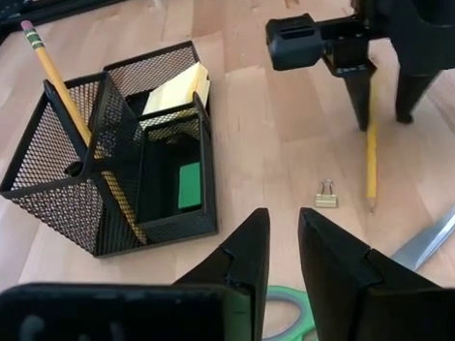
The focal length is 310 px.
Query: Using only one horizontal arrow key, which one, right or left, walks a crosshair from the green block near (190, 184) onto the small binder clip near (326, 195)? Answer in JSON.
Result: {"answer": "right"}
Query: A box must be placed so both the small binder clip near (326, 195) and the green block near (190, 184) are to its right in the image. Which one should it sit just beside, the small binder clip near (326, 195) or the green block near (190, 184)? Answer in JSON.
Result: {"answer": "the green block"}
